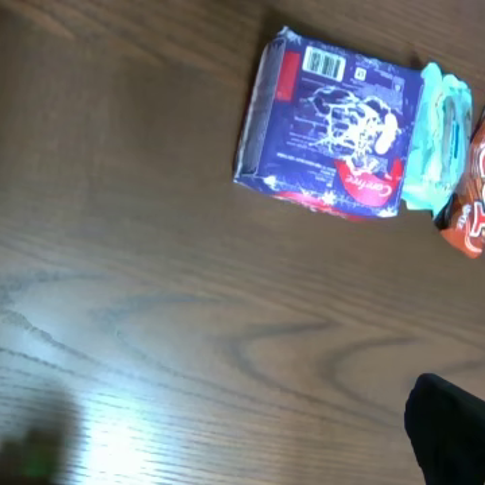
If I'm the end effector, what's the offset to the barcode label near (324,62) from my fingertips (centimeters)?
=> 9.6 centimetres right, then 5.0 centimetres up, then 28.4 centimetres forward
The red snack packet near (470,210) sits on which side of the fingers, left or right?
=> right
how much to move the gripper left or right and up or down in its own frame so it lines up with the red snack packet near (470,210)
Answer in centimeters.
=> 25.5 centimetres right, then 7.9 centimetres down
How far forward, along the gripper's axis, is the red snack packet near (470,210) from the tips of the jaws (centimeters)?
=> 30.7 centimetres
